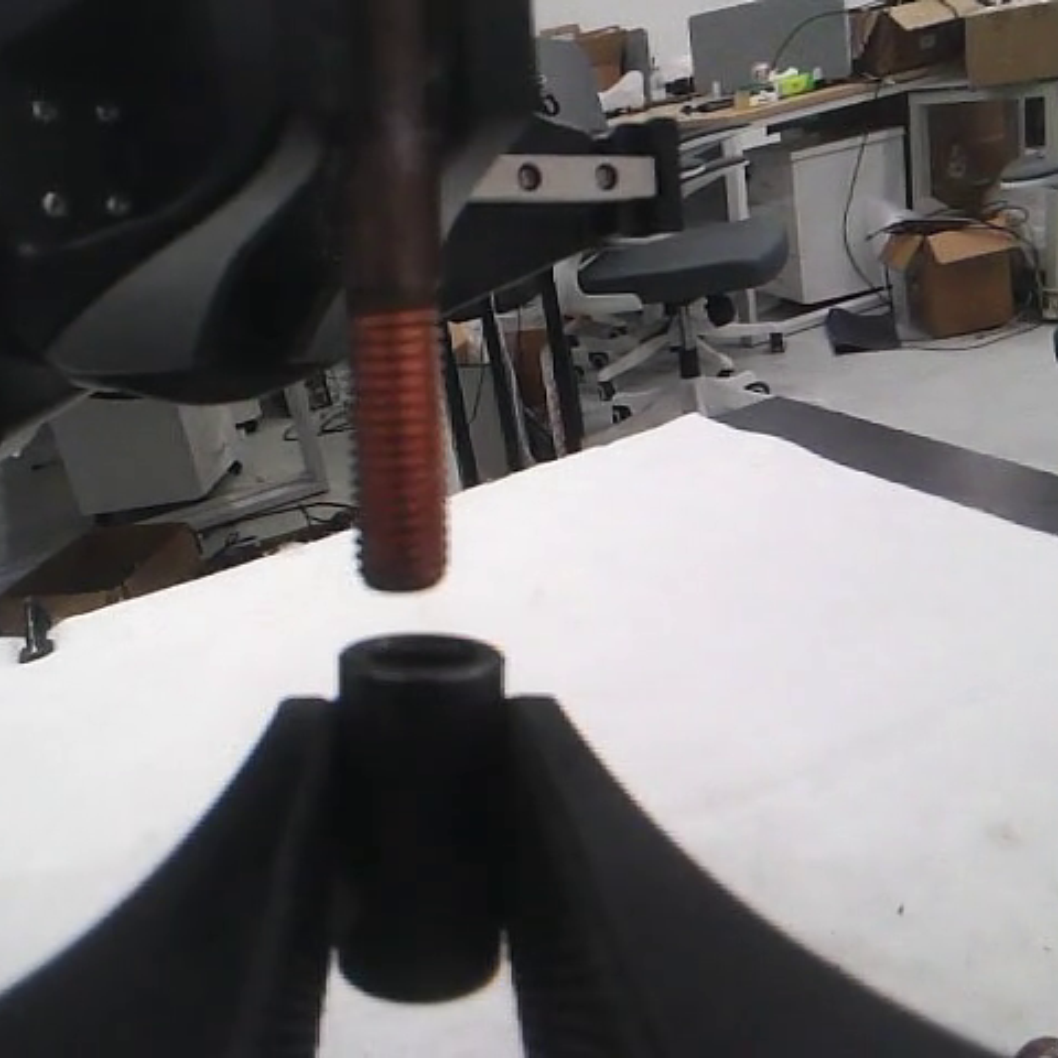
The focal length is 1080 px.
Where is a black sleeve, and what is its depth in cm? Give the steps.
Position in the image: (422, 739)
Opposite edges: (420, 635), (420, 1001)
Size in pixels = 1001 − 635 = 366 px
True size ≈ 3.5 cm
Distance from the camera = focal length × true size / size in pixels = 1080 × 3.5 / 366 = 10.3 cm
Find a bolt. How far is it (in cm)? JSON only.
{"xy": [400, 422], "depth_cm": 10.3}
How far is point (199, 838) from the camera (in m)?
0.086
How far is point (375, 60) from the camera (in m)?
0.090
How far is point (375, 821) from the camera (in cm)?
10.6
